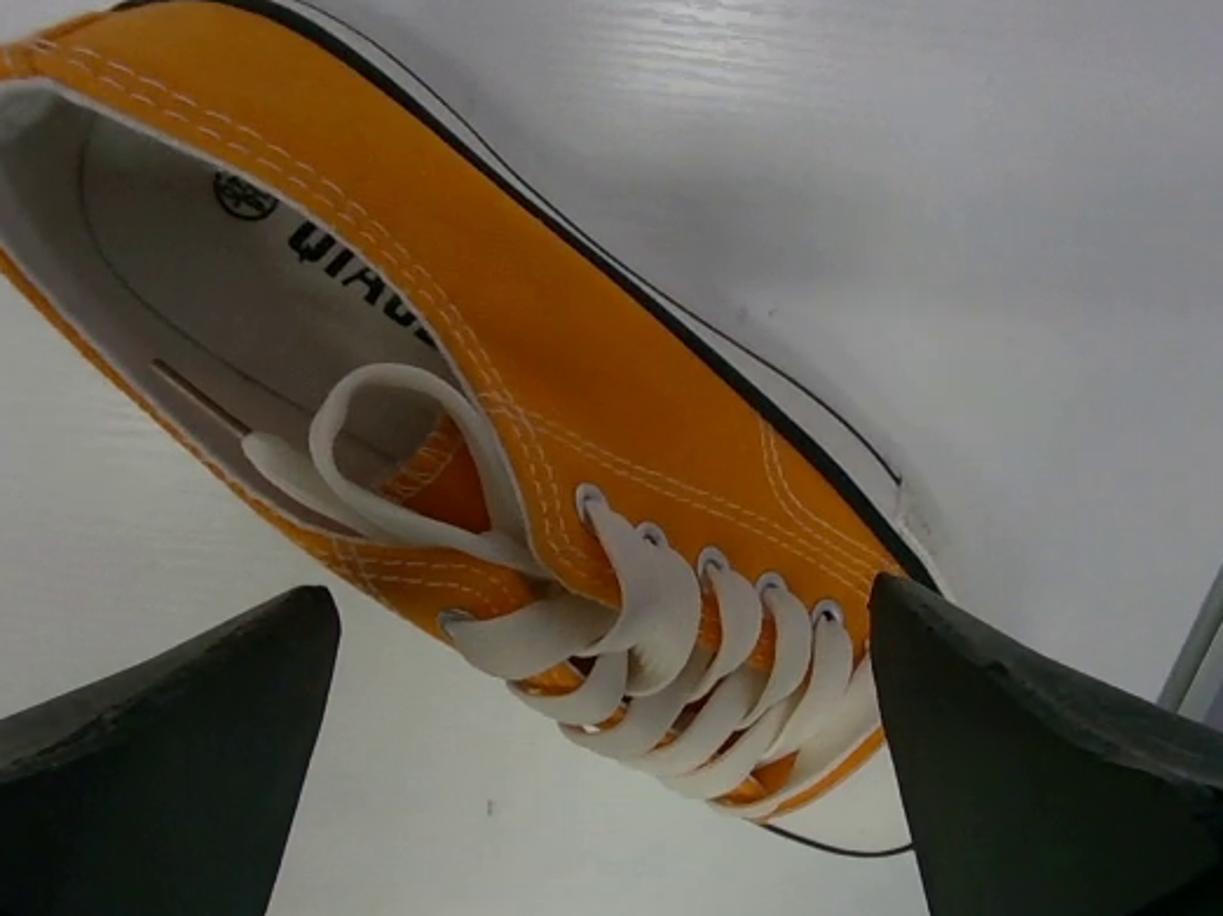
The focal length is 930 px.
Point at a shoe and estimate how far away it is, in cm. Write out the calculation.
Location: (265, 230)
Opposite edges: (331, 566), (601, 251)
Apparent size = √((601 − 331)² + (566 − 251)²) = 415 px
Real size ≈ 7.3 cm
Depth = focal length × real size / apparent size = 930 × 7.3 / 415 = 16.4 cm
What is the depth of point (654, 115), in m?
0.183
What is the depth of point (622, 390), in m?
0.164
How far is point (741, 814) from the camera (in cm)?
20.0
